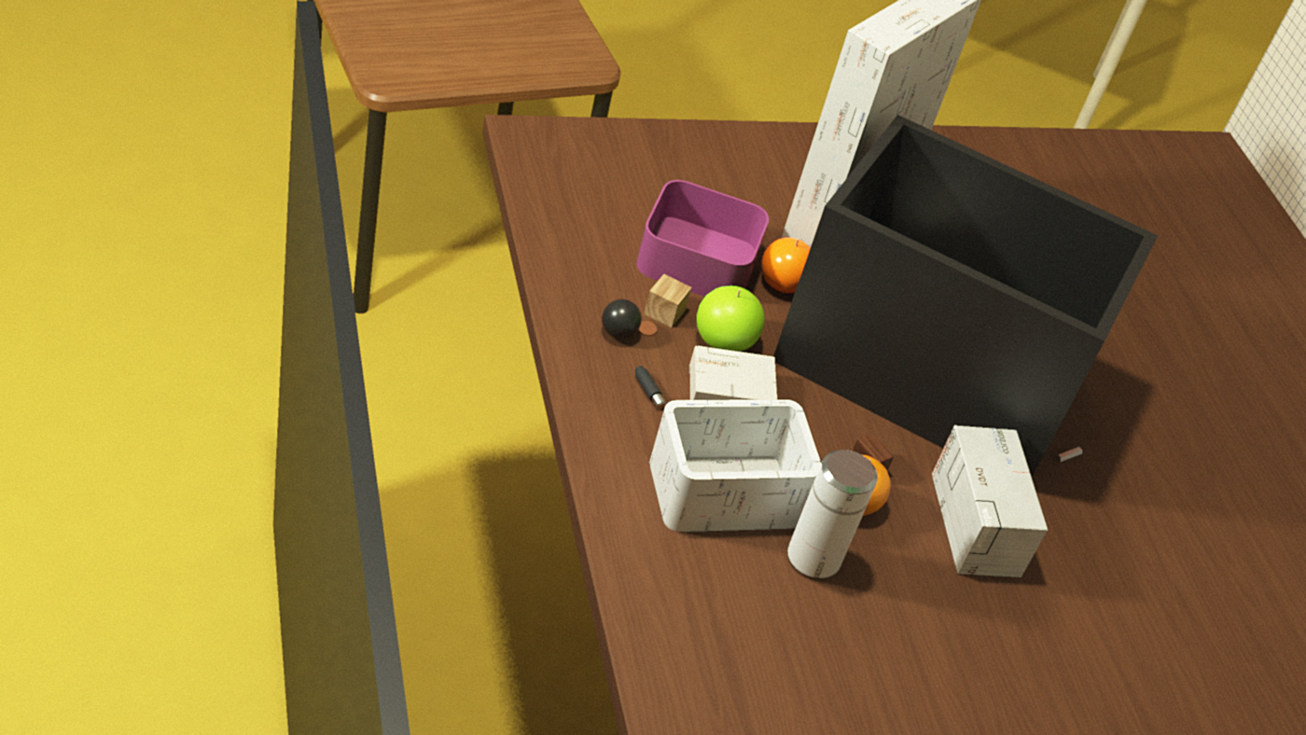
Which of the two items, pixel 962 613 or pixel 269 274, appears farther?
pixel 269 274

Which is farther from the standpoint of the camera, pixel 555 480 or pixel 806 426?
pixel 555 480

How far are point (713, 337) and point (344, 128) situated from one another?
1636 millimetres

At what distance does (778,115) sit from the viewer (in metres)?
3.486

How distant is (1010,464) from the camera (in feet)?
5.357

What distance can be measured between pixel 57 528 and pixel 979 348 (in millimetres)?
1439

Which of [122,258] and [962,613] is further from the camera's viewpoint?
[122,258]

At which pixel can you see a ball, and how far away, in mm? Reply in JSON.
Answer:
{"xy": [621, 319], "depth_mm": 1733}

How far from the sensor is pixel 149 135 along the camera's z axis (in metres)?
3.055

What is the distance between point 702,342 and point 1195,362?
0.595 m

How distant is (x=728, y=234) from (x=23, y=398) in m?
1.262

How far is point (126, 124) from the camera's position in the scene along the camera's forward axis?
306.5 cm

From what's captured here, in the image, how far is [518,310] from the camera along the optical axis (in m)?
2.913

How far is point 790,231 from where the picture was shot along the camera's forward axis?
6.175ft

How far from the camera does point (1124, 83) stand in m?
3.843

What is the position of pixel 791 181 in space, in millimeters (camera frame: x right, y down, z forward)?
(170, -228, 2018)

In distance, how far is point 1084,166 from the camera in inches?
85.12

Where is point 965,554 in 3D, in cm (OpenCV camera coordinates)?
(30.4, 18.2, 160.2)
